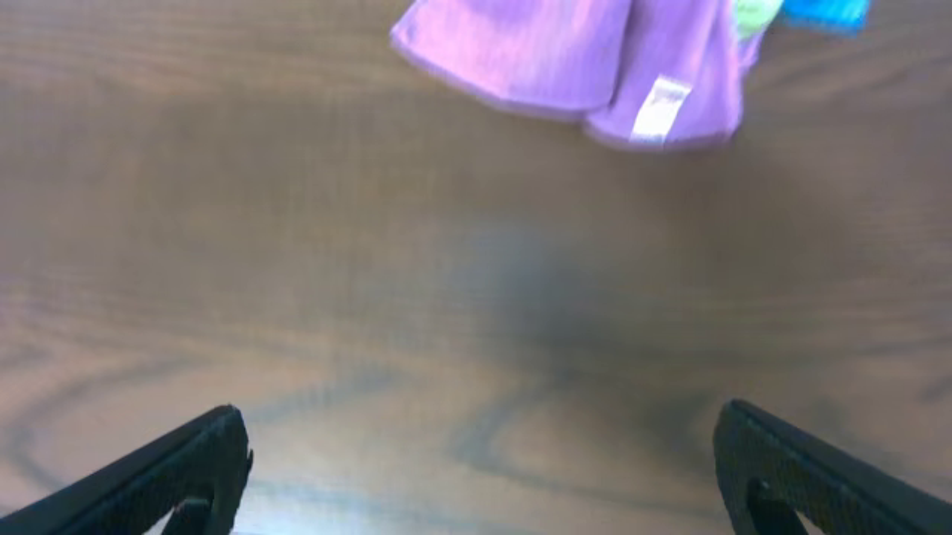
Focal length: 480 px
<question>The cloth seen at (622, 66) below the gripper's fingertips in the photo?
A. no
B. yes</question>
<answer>A.</answer>
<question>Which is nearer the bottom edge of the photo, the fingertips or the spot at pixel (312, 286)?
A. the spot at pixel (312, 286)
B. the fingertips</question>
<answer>B.</answer>
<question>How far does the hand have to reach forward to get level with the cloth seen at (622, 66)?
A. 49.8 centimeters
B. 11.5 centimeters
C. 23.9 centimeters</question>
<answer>C.</answer>
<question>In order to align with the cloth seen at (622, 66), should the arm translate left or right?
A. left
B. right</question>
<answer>B.</answer>
